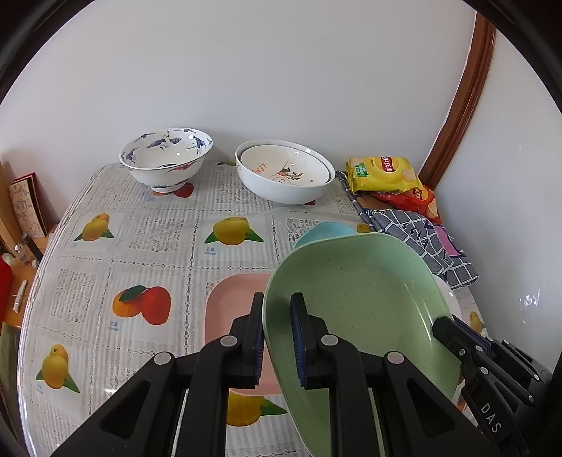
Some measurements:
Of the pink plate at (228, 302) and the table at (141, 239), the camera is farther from the table.
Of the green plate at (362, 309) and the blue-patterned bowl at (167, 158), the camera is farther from the blue-patterned bowl.
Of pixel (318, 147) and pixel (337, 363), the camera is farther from pixel (318, 147).
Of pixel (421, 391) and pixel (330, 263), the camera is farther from pixel (330, 263).
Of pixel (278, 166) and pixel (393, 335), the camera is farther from pixel (278, 166).
